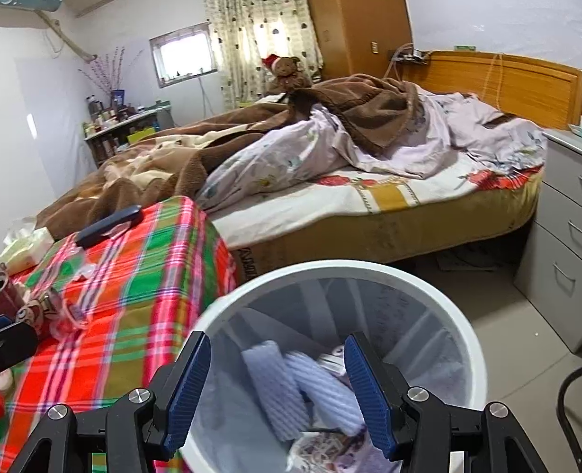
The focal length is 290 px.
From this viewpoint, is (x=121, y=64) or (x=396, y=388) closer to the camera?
(x=396, y=388)

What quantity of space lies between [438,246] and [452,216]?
0.289 ft

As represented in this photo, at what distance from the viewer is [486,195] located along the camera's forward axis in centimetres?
66.0

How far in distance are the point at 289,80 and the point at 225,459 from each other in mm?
2642

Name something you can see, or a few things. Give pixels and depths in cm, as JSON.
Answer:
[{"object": "unmade bed", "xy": [376, 189], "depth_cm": 69.6}, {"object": "white trash bin", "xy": [461, 331], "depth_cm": 18.8}]

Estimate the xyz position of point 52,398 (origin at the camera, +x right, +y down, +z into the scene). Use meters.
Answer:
(-0.230, 0.150, 0.177)

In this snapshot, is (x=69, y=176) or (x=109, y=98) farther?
(x=109, y=98)

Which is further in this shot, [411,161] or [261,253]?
[411,161]

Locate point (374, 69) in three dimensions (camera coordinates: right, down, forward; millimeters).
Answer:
(592, -1182, 1752)

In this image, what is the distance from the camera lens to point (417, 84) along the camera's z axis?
1.66m

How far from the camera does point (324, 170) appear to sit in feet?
2.65

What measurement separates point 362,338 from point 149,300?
25.9cm

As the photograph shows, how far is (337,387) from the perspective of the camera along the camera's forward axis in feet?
0.79

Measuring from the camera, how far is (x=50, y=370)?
0.677 ft

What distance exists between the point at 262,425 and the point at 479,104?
54.42 inches

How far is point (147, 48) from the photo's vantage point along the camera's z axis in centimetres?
203.4

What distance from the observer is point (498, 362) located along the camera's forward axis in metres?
0.60

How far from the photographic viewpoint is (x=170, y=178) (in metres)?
0.68
